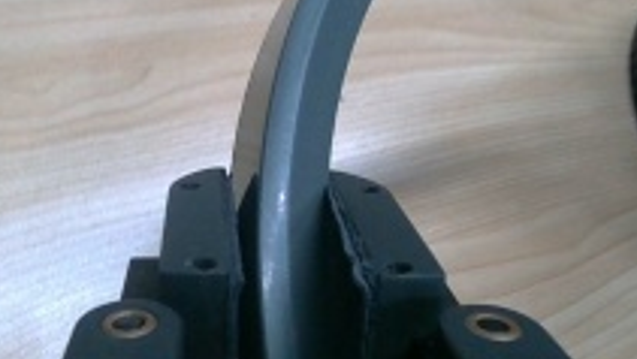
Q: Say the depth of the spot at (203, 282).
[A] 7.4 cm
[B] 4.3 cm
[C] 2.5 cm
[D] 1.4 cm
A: A
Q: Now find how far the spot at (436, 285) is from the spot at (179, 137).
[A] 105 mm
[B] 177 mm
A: B
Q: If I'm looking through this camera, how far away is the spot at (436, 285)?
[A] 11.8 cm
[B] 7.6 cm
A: B
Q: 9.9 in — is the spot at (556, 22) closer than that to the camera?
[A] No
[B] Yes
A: A
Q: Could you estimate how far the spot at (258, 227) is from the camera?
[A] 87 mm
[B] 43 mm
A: A
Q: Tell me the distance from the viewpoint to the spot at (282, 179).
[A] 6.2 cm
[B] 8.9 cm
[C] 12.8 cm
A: B
